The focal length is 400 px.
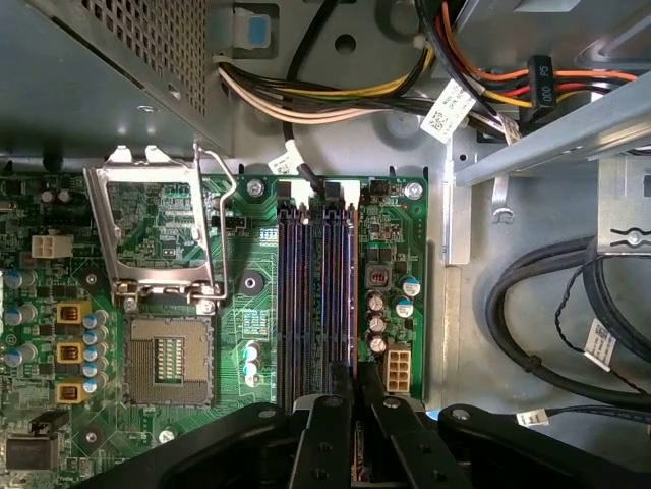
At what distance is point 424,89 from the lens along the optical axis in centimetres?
18.3

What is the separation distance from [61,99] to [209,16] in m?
0.07

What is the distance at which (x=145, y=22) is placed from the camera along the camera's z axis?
0.10 m

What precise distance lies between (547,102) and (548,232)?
68 millimetres

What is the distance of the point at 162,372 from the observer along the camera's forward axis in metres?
0.19

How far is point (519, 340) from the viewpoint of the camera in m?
0.20

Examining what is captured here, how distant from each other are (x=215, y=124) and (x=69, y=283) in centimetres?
10.2

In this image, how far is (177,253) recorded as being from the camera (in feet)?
0.61

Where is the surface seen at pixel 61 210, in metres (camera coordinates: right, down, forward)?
(-0.122, -0.018, 0.183)

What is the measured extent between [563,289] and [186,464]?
7.41 inches

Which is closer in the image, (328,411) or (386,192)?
(328,411)

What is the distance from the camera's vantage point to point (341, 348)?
0.17m

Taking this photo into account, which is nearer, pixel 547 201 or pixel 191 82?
pixel 191 82

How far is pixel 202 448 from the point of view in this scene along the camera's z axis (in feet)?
0.28

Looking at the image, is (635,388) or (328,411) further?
(635,388)

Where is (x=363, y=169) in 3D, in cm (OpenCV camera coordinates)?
(1.8, -3.8, 19.3)

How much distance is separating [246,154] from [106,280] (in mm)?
88

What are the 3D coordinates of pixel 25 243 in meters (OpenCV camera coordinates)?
(-0.140, -0.002, 0.185)

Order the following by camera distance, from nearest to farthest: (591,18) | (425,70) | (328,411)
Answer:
(328,411)
(591,18)
(425,70)

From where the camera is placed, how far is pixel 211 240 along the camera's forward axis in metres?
0.18

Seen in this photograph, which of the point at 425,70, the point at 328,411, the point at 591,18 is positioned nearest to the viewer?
the point at 328,411

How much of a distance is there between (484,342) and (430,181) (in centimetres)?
8.4

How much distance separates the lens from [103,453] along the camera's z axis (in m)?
0.19
